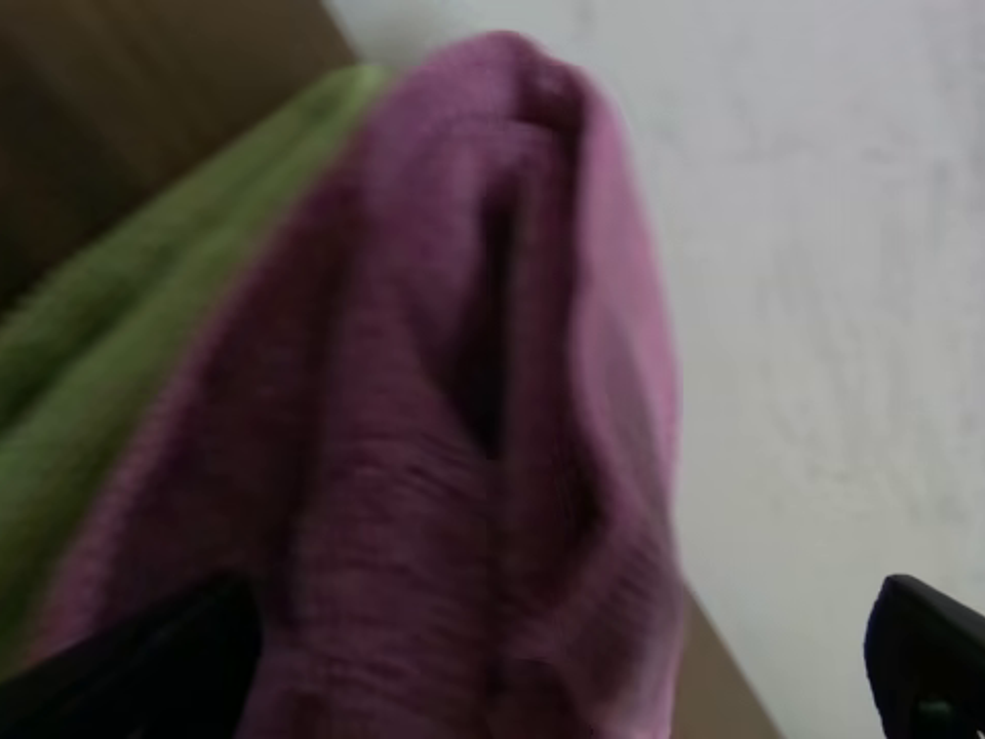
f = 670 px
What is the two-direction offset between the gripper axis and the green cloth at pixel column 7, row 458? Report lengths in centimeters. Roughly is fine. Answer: Left by 8 cm, up by 2 cm.
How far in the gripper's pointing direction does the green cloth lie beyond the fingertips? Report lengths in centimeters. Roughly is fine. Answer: 1 cm.
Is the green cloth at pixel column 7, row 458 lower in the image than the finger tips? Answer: No.
